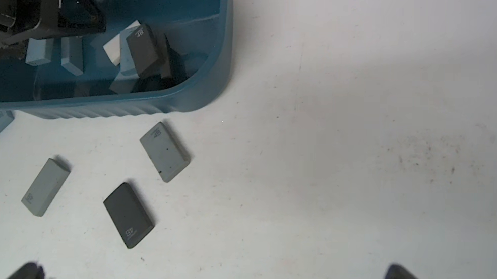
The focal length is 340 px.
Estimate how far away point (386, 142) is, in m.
0.252
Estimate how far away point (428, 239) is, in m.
0.222
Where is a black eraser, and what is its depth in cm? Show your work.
Position in the image: (127, 211)
Opposite edges: (114, 190), (141, 238)
Apparent size = √((141 − 114)² + (238 − 190)²) = 55 px
True size ≈ 4.5 cm
Distance = focal length × true size ÷ apparent size = 340 × 4.5 ÷ 55 = 27.8 cm
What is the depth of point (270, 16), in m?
0.323
